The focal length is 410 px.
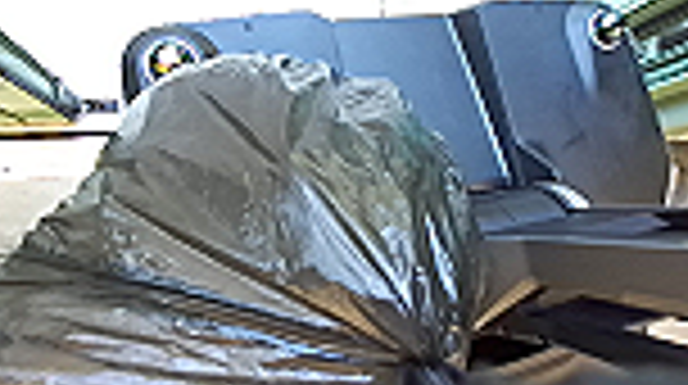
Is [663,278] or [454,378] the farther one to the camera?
[663,278]

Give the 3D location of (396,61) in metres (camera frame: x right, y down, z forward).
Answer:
(0.067, -0.169, 0.525)

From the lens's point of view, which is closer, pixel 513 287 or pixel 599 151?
pixel 513 287

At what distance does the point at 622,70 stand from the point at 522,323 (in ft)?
1.501

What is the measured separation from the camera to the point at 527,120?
505mm

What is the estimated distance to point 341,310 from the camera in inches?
5.21

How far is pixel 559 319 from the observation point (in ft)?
0.851

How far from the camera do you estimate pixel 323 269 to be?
13.6cm

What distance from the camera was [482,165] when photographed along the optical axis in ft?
1.663

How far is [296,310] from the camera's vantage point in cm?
13.3

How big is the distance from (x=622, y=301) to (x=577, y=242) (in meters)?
0.035

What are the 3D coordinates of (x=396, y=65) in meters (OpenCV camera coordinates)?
(0.067, -0.162, 0.523)

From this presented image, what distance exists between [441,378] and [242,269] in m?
0.073

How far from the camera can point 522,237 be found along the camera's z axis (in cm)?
25.9

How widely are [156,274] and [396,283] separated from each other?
0.083 m

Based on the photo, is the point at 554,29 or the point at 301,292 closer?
the point at 301,292

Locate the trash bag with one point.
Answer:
(242,206)

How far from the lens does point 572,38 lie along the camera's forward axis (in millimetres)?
545
